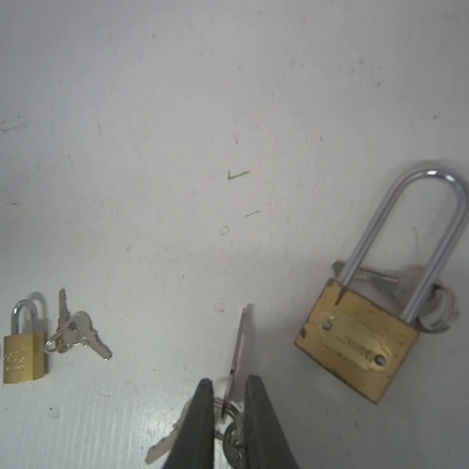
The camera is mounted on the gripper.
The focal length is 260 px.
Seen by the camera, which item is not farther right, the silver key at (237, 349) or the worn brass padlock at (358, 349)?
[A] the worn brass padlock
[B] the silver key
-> [B]
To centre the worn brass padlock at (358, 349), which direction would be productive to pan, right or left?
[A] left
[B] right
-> [B]
